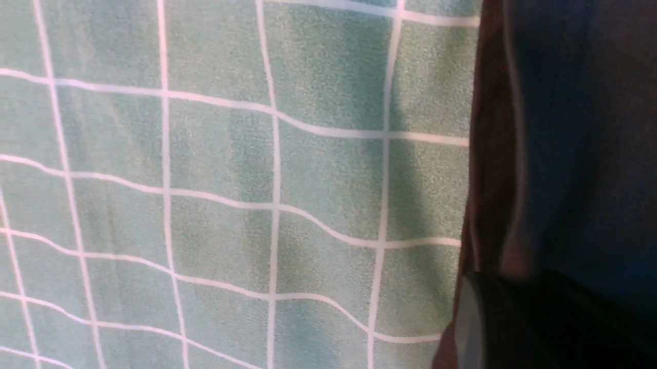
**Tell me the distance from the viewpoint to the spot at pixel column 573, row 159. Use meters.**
About 0.140 m from the camera.

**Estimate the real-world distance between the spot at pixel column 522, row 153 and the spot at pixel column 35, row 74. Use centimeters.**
About 18.6 cm apart.

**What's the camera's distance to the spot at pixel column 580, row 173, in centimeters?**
Depth: 14.1 cm.

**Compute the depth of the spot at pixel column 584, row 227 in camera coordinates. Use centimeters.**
Looks like 14.3 cm.

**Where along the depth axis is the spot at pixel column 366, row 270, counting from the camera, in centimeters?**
The camera is 18.4 cm from the spot at pixel column 366, row 270.

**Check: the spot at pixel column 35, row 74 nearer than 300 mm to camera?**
yes

